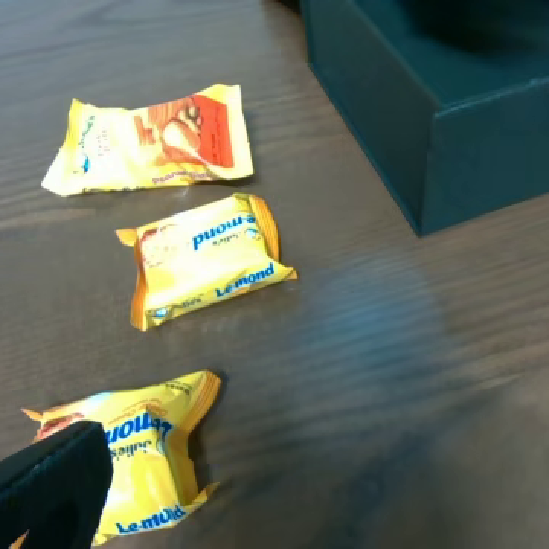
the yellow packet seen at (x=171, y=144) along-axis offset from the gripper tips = 8.4 in
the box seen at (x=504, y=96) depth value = 8.0 in
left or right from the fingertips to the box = right
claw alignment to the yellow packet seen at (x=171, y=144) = left by 3.6 in, up by 0.6 in
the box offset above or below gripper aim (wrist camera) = up by 1.9 in
